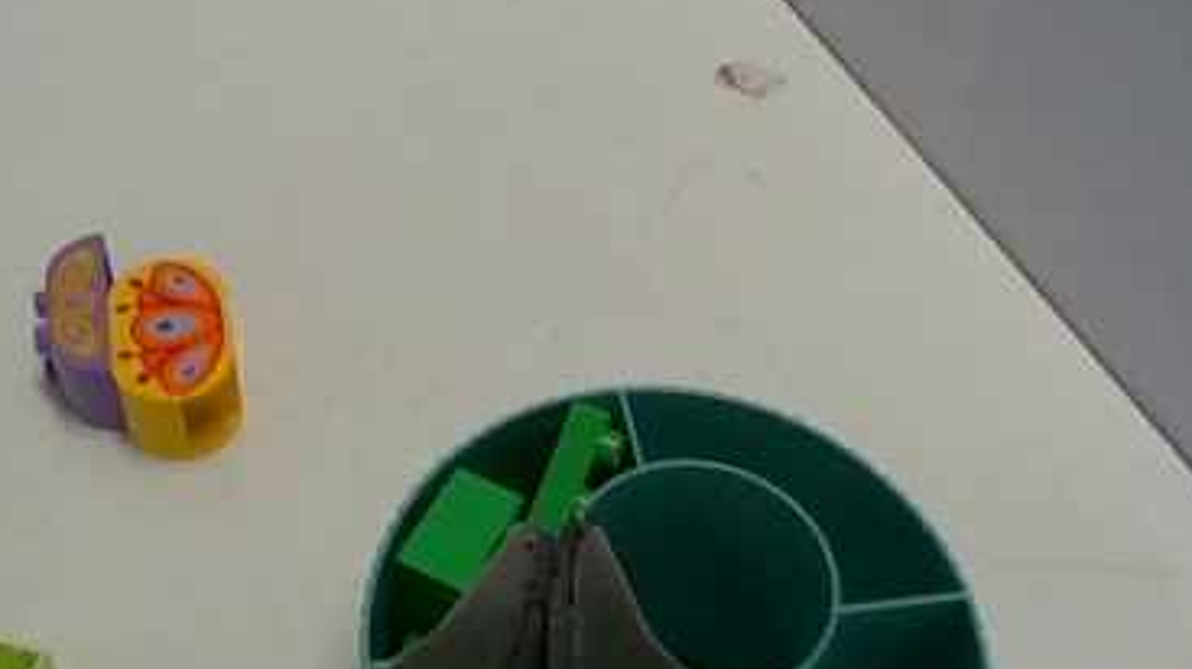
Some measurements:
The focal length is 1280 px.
If this picture were projected onto a translucent screen, which side would the yellow block at x=173, y=329 be on for someone watching from behind it: left or right?
Right

If this image were displayed normally, would the yellow block at x=173, y=329 show up on the left or right half?
Left

